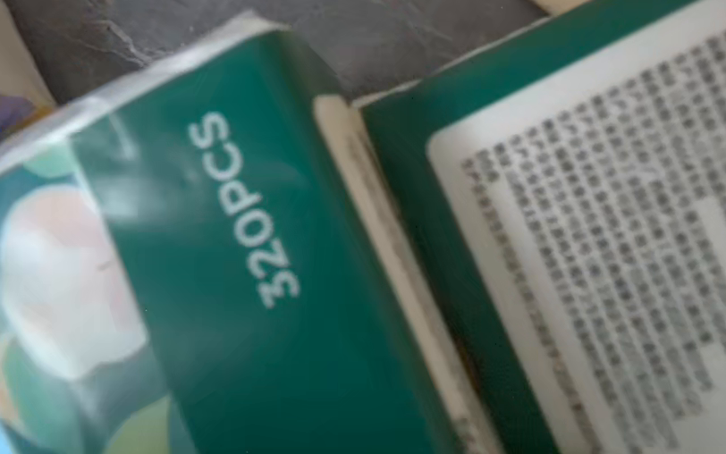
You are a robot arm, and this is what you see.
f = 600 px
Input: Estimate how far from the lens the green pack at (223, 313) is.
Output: 0.071 metres
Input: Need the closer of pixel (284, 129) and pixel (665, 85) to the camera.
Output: pixel (284, 129)
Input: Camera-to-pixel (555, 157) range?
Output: 0.099 metres
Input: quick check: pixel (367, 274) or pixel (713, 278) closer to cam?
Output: pixel (367, 274)
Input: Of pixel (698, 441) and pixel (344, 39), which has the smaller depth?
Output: pixel (698, 441)
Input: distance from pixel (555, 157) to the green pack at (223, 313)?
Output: 0.058 metres
